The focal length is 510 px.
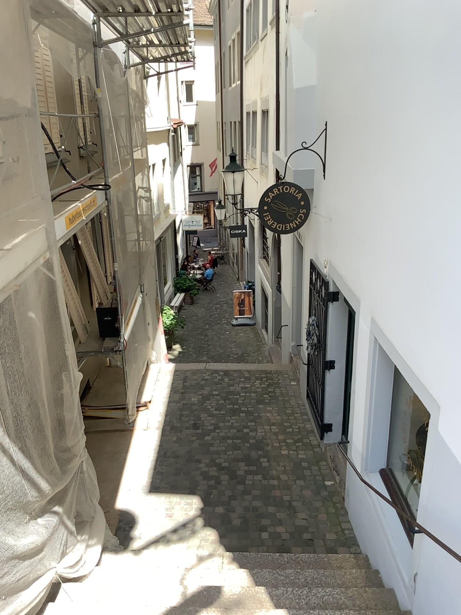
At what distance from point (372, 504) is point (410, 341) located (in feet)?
5.96

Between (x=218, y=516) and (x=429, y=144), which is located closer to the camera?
(x=429, y=144)

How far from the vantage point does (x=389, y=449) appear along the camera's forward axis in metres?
4.26

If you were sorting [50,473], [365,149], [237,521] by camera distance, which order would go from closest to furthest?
[50,473] < [365,149] < [237,521]

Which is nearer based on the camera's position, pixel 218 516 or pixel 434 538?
pixel 434 538

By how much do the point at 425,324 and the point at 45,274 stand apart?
94.2 inches

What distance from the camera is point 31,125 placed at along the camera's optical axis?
9.80ft

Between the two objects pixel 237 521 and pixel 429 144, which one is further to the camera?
pixel 237 521

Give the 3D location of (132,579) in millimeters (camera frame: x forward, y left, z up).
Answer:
(3875, 752, -2067)

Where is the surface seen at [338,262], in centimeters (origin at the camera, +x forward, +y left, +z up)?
(500, -104, 43)

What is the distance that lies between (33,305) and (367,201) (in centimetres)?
250

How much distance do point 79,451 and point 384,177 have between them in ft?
10.7

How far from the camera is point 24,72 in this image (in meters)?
2.85

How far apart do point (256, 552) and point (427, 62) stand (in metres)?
3.88

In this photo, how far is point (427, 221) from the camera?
2.79 meters

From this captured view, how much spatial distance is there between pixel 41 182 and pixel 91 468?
2620 millimetres

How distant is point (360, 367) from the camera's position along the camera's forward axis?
15.0 feet

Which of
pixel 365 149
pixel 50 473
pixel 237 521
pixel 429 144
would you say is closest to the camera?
pixel 429 144

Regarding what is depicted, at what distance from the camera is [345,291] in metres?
4.87

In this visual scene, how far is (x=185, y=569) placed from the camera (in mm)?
4012

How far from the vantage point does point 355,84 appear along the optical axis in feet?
13.6

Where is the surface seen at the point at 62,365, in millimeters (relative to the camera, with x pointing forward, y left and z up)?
(3777, 1247, -438)

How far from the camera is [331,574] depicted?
396 cm
